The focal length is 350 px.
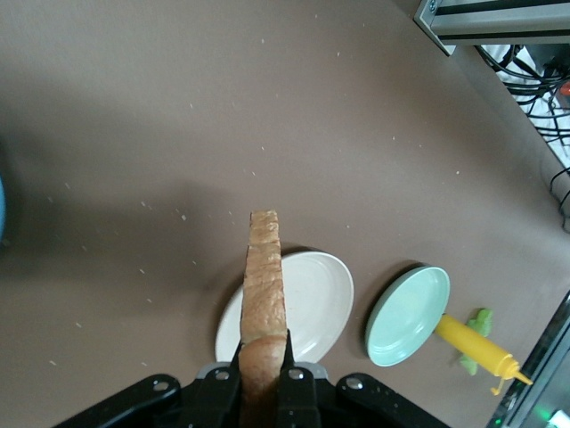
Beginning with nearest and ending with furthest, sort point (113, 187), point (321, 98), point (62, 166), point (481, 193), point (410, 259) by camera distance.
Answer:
point (62, 166) < point (113, 187) < point (321, 98) < point (410, 259) < point (481, 193)

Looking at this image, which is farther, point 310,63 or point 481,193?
point 481,193

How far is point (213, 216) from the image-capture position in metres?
0.349

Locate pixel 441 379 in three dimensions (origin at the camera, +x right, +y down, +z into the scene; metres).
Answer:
(0.389, 0.408, 0.868)

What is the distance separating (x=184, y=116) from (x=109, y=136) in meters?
0.063

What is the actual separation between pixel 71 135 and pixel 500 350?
2.420ft

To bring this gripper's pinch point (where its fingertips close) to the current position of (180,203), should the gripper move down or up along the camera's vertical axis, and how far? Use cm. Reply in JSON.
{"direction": "up", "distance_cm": 7.6}

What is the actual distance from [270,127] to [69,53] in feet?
0.573

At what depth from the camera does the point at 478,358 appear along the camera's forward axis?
65.7cm

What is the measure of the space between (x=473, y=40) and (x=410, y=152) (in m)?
0.149

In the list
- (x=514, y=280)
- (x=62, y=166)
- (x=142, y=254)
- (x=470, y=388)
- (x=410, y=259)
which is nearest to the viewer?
(x=62, y=166)

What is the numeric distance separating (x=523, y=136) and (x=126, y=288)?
2.308ft

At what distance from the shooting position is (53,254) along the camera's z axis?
11.09 inches

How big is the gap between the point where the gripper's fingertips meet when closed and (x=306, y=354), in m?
0.353

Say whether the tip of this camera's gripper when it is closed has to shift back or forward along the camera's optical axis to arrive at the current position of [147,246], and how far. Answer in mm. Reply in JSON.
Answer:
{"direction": "forward", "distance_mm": 159}

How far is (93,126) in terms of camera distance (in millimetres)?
265

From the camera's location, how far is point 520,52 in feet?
1.735

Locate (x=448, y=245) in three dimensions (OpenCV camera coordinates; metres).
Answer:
(0.296, 0.050, 0.634)

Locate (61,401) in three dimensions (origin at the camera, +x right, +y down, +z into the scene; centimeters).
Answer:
(-22.0, 17.8, 33.3)

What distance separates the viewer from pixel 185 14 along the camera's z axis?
27.0cm

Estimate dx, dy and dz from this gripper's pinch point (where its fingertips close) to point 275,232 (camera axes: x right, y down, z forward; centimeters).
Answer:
(0.4, -5.5, 2.3)

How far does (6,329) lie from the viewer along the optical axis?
11.15 inches

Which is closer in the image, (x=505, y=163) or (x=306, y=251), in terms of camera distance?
(x=306, y=251)

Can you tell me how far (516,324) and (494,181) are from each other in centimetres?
64.6

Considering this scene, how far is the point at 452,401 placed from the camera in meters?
0.986

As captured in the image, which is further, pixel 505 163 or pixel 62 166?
pixel 505 163

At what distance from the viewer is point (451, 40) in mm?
408
